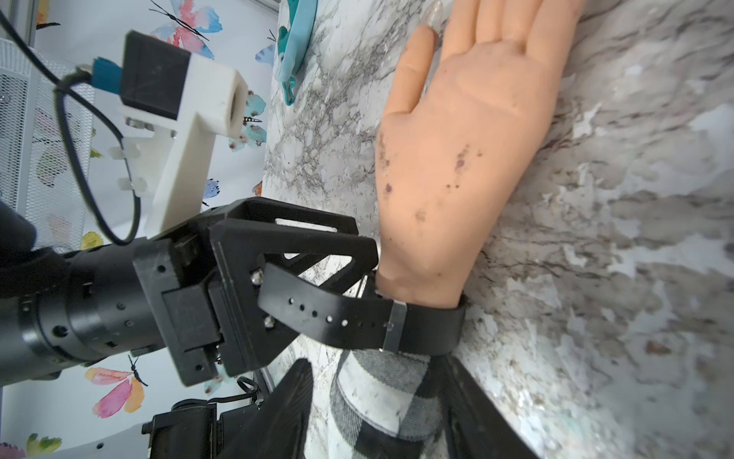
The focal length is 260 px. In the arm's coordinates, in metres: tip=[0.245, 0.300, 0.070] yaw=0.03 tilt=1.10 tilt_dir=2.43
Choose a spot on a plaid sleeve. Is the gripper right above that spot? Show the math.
Plaid sleeve: at (385, 405)
Going straight down, the gripper lands at: (433, 359)
Gap right in the picture ≈ -0.014 m
Gap up in the picture ≈ -0.019 m
Picture right, in the arm's axes = (cos(yaw), sin(yaw)) = (cos(0.03), sin(0.03)) = (1.000, 0.030)
Picture up, in the arm's axes = (-sin(yaw), cos(yaw)) = (-0.030, 1.000)
Move = gap right · picture right + gap up · picture up = -0.014 · (1.000, 0.030) + (-0.019) · (-0.030, 1.000) = (-0.013, -0.019) m
New position = tip + move = (0.245, 0.300) + (-0.013, -0.019) = (0.232, 0.281) m
Distance to move = √((-0.013)² + (-0.019)²) = 0.023 m
Lined up (within 0.02 m)? 0.023 ≥ 0.02, so no
